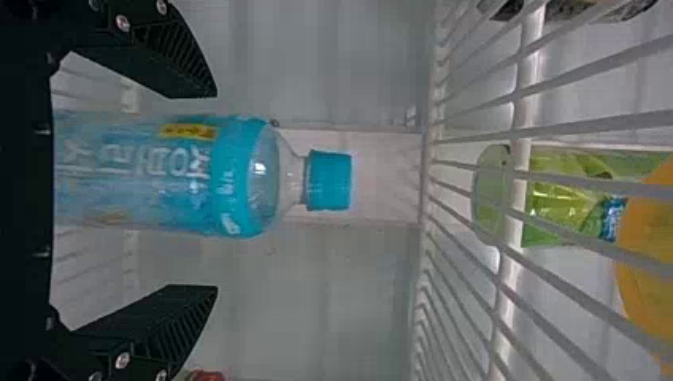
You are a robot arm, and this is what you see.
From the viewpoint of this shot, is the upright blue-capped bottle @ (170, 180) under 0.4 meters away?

yep

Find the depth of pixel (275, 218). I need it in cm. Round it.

17 centimeters

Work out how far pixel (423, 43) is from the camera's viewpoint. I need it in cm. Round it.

32 centimeters

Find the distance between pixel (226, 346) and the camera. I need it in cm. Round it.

36 centimeters

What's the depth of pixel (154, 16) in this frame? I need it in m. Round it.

0.14 meters

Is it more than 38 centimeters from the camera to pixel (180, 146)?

nope

